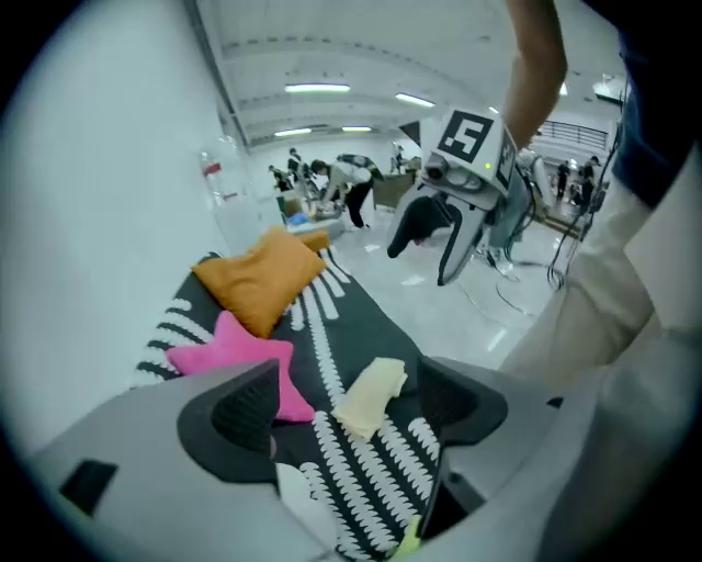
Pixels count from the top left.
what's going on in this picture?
a gripper reaches over a black and white patterned surface with a pink star-shaped cushion, an orange cushion and a folded cream cloth on it, while people work in a big white room behind.
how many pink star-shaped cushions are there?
just one
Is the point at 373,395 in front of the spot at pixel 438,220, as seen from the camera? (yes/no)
no
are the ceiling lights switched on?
yes, they're on
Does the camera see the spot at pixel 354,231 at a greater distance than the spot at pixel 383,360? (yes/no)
yes
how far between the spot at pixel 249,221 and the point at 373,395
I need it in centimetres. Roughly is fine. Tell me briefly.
I'd say 129 centimeters.
